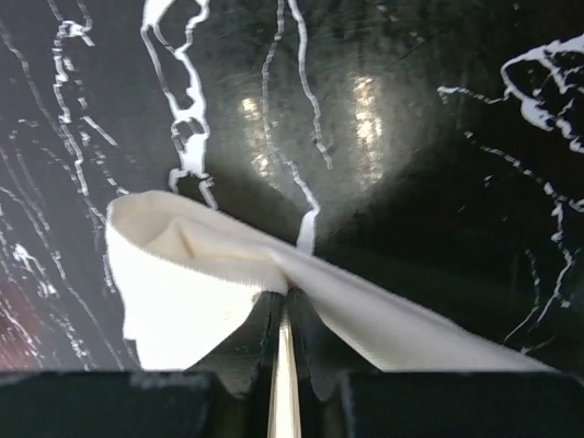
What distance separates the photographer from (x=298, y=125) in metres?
0.120

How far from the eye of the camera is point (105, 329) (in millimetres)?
263

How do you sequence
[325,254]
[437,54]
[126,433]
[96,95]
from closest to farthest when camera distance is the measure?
[126,433]
[437,54]
[325,254]
[96,95]

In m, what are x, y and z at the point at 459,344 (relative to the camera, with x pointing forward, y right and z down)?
(0.122, 0.048, 0.036)

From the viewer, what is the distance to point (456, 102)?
9.6 cm

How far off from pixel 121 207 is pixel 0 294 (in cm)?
26.1

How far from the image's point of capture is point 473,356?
0.120 meters

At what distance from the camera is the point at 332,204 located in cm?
12.7

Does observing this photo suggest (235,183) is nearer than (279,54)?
No

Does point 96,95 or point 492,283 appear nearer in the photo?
point 492,283

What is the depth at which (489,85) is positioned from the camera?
0.091 meters

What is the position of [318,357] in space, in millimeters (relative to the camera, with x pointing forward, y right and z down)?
(83, 5, 27)

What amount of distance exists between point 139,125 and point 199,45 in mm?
45

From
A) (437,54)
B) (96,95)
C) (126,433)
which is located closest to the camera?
(126,433)

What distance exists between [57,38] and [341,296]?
136 mm

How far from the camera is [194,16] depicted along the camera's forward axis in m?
0.122

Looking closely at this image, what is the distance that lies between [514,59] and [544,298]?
0.191ft

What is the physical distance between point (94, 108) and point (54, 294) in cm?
17.1

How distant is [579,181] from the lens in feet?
0.297

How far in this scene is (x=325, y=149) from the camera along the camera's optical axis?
0.120m

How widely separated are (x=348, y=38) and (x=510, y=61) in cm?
3.6

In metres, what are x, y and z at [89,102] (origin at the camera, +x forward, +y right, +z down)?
(0.165, -0.077, -0.044)

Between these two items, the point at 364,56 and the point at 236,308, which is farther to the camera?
the point at 236,308
